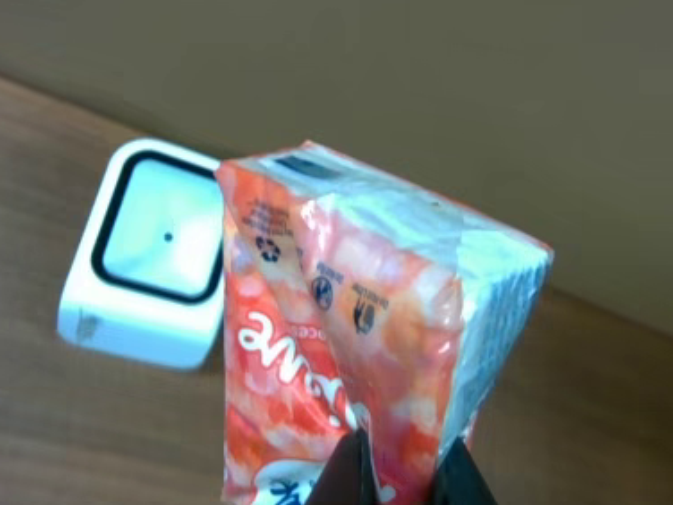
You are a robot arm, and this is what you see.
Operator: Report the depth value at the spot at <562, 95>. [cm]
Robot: 35.1 cm
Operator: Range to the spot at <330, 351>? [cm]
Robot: 10.1 cm
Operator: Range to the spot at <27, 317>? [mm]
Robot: 391 mm
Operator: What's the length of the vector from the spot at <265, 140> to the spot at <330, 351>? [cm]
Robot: 37.7 cm
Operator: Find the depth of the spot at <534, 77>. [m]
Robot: 0.344 m
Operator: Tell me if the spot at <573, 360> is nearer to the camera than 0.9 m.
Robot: Yes
